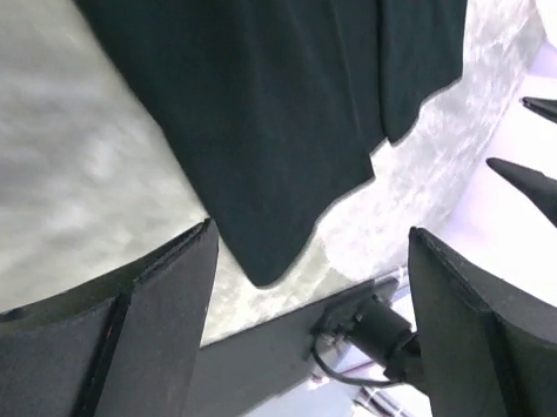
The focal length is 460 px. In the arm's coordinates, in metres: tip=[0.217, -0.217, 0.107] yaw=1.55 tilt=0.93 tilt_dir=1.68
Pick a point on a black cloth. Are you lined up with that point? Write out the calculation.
Black cloth: pixel (282, 28)
Going straight down, the gripper lands at: (132, 120)
Offset right in the picture ≈ 0.087 m
Offset up in the picture ≈ 0.009 m
Picture right, in the arm's axes = (cos(yaw), sin(yaw)) = (cos(1.55), sin(1.55)) = (0.021, 1.000)
Picture up, in the arm's axes = (-sin(yaw), cos(yaw)) = (-1.000, 0.021)
Move = offset right · picture right + offset up · picture up = 0.087 · (0.021, 1.000) + 0.009 · (-1.000, 0.021) = (-0.007, 0.087) m
Goal = tip + move = (0.217, -0.217) + (-0.007, 0.087) = (0.210, -0.130) m
Length of the move = √((-0.007)² + 0.087²) = 0.087 m
Lined up (within 0.02 m)? 0.087 ≥ 0.02, so no
